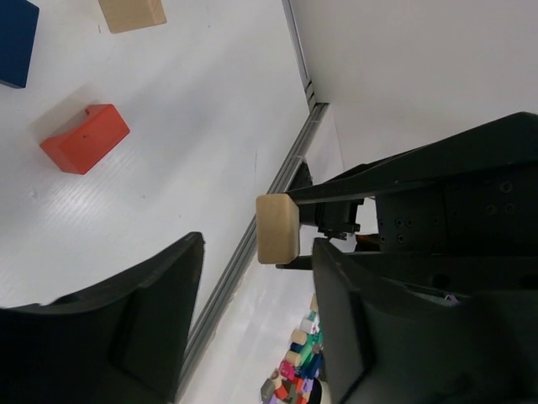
Question: If they were matching objects, which would take up more pixels in this wrist-camera shot, the orange-red block located at x=77, y=149 or the pale wood block located at x=277, y=212?
Answer: the pale wood block

Question: Suppose the image is a map with north at the top. Is the dark blue block located at x=19, y=14 north of the orange-red block located at x=77, y=149?
Answer: yes

Question: Towing the orange-red block located at x=77, y=149 and the pale wood block located at x=277, y=212 away from the lens together, is the pale wood block located at x=277, y=212 the trailing one?
Answer: yes

Question: Is the gripper's left side, from the camera's view, the side facing the orange-red block located at x=77, y=149?
Answer: yes

Question: Looking from the camera, where would a wedge on the pale wood block located at x=277, y=212 stop it from drifting sideways into the orange-red block located at x=77, y=149, right or left?
Answer: left

Question: Suppose the planner flips the frame vertically. Which side, right or left, holds the dark blue block located at x=19, y=14?
Answer: left

